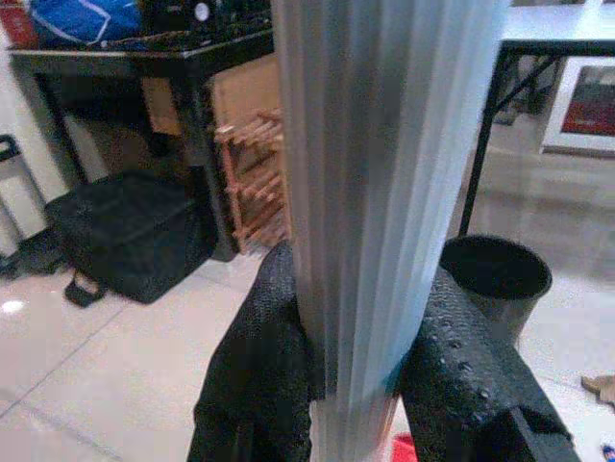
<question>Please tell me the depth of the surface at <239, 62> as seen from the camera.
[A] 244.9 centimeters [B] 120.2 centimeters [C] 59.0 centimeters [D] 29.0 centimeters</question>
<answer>[B] 120.2 centimeters</answer>
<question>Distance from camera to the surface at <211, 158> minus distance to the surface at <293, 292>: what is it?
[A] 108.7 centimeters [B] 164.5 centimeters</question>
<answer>[A] 108.7 centimeters</answer>
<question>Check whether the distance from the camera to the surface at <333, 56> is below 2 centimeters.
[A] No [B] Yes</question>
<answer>[A] No</answer>
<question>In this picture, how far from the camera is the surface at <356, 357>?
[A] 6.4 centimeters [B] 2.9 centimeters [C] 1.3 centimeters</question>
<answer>[A] 6.4 centimeters</answer>
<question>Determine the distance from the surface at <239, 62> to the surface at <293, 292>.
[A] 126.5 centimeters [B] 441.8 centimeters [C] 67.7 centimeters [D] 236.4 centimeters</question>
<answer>[A] 126.5 centimeters</answer>
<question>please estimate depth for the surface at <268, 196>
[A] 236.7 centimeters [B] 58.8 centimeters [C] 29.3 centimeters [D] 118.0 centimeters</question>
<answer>[D] 118.0 centimeters</answer>
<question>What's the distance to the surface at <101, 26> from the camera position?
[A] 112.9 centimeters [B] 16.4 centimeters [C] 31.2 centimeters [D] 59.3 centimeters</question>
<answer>[A] 112.9 centimeters</answer>
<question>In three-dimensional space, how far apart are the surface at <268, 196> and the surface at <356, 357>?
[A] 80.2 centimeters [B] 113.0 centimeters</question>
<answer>[B] 113.0 centimeters</answer>
